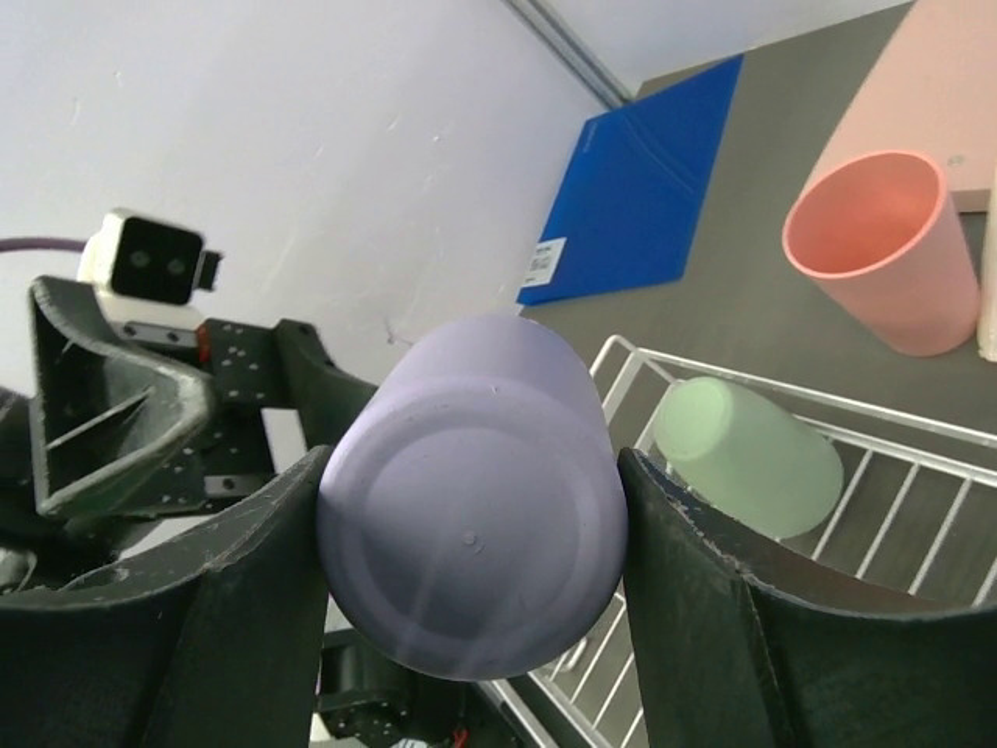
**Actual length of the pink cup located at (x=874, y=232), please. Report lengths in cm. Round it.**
13 cm.

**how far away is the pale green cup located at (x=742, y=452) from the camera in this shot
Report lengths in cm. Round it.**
That's 33 cm.

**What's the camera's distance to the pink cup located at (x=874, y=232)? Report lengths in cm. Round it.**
Close to 39 cm.

